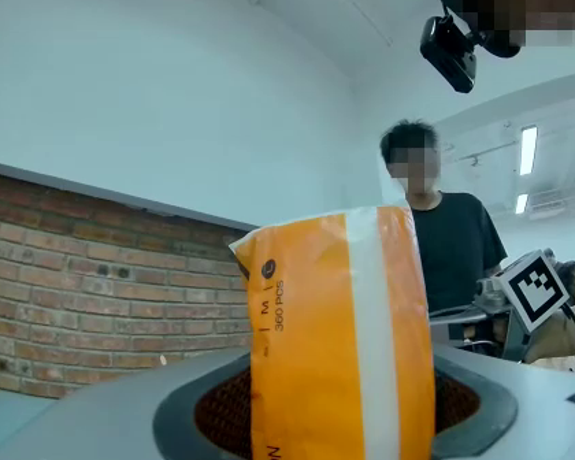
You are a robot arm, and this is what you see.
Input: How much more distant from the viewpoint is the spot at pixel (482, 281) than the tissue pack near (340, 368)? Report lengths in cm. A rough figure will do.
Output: 11 centimetres
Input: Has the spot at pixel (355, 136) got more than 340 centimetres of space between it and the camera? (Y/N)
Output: N
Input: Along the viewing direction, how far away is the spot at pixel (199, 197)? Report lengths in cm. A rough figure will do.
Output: 74 centimetres
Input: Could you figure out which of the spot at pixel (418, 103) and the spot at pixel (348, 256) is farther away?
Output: the spot at pixel (418, 103)
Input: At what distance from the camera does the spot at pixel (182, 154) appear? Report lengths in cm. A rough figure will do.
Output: 74 centimetres
